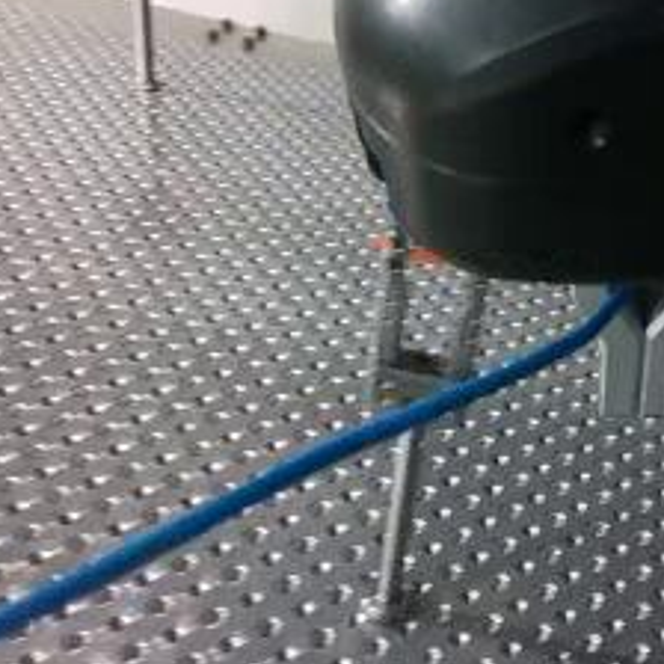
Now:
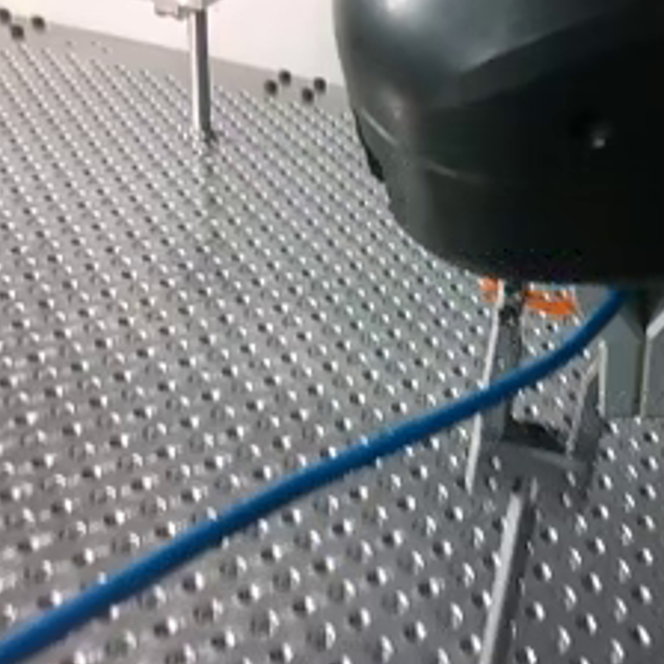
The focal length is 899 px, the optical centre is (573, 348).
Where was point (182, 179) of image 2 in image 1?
[128, 130]
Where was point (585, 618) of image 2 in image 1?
[484, 517]
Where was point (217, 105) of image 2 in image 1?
[161, 56]
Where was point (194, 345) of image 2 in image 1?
[140, 287]
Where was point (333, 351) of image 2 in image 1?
[269, 292]
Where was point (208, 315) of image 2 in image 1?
[154, 260]
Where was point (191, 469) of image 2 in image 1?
[137, 398]
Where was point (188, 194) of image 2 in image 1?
[134, 144]
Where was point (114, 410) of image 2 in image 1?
[68, 346]
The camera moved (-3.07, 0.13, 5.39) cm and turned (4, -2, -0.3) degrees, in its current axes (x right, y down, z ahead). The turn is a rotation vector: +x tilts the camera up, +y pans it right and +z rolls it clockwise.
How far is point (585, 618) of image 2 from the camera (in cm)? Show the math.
Match in image 1: (484, 517)
Lens distortion: small
With the camera's turn undone = (484, 517) rotated by (-4, 2, 0.3) degrees = (513, 582)
Parallax in x = 513 − 585 = -72 px
Pixels from centre = 513 − 573 = -60 px
Depth = (focal length × move right − pixels from centre × move ahead) ÷ parallax = (899 × (-3.07) − (-60) × 5.39) ÷ (-72) = (-2759.93 − (-323.4)) ÷ (-72) = -2436.53 ÷ (-72) = 33.8 cm
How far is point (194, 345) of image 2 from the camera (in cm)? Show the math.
Match in image 1: (140, 287)
Lens distortion: small
With the camera's turn undone = (140, 287) rotated by (-4, 2, 0.3) degrees = (179, 348)
Parallax in x = 179 − 194 = -15 px
Pixels from centre = 179 − 573 = -394 px
Depth = (focal length × move right − pixels from centre × move ahead) ÷ parallax = (899 × (-3.07) − (-394) × 5.39) ÷ (-15) = (-2759.93 − (-2123.66)) ÷ (-15) = -636.27 ÷ (-15) = 42.4 cm
